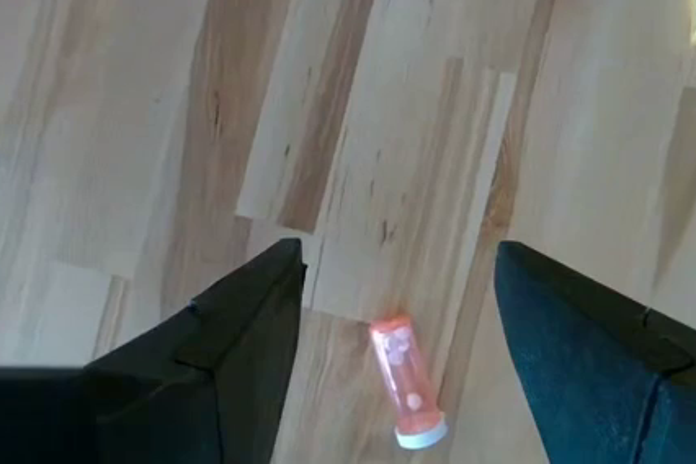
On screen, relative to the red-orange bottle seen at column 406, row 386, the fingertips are higher.
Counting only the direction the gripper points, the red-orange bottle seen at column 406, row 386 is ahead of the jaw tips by 0.13 m.
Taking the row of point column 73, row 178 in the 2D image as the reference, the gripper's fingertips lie below it.
